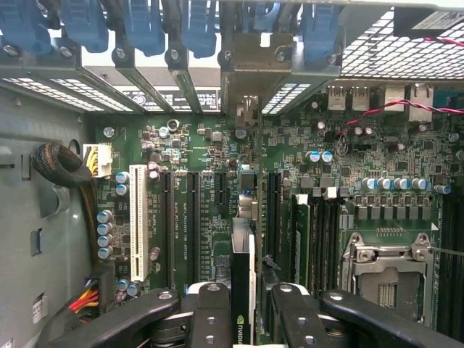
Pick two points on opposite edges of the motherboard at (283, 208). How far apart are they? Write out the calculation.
Real span ≈ 27.2 cm
Edges: (98, 207), (441, 210)
Apparent span = √((441 - 98)² + (210 - 207)²) = 343 px
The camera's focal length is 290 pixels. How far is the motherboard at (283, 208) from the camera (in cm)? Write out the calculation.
Depth = focal length × real span / apparent span = 290 × 27.2 / 343 = 23.0 cm
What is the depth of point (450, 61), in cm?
15.2
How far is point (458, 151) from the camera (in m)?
0.23
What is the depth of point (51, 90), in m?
0.14
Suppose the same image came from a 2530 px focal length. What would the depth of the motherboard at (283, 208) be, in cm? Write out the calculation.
Depth = focal length × real span / apparent span = 2530 × 27.2 / 343 = 200.6 cm
